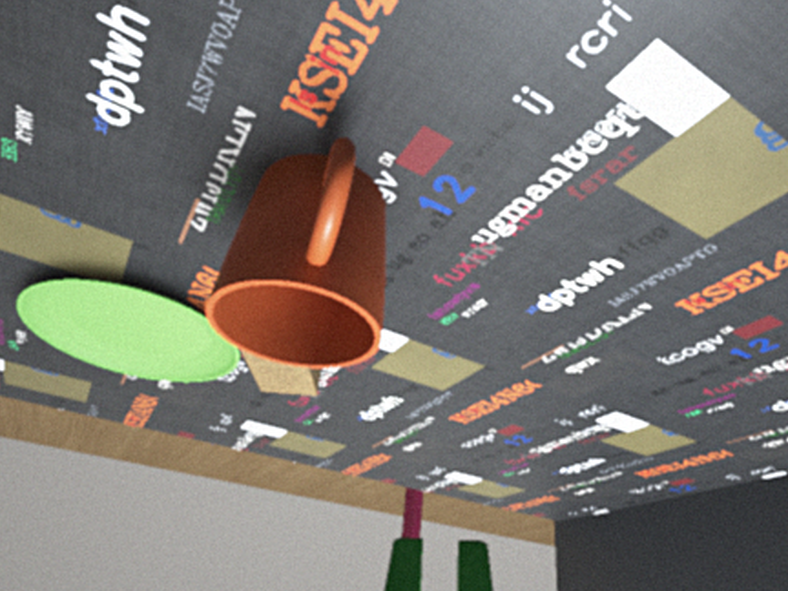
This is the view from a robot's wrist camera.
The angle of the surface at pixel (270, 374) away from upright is 90 degrees.
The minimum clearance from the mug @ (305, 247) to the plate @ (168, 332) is 12 cm.
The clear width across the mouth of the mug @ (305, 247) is 8 cm.
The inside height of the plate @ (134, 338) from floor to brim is 1 cm.
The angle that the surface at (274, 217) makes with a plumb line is 5 degrees.
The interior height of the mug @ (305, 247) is 8 cm.
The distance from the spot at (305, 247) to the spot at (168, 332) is 27 cm.
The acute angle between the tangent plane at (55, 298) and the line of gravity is 72 degrees.
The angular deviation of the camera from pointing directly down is 57 degrees.
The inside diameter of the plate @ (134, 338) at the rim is 15 cm.
